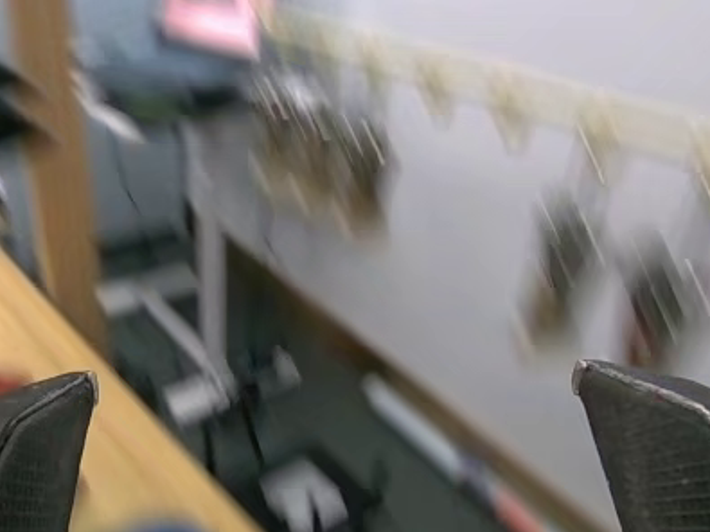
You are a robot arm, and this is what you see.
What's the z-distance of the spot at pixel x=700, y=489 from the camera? approximately 3.1 inches
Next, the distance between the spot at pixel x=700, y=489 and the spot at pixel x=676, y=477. approximately 0.2 inches
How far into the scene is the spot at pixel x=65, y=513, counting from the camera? approximately 3.3 inches
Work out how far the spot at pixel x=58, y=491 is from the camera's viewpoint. approximately 3.2 inches
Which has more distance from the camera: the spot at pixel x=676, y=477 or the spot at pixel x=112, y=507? the spot at pixel x=112, y=507
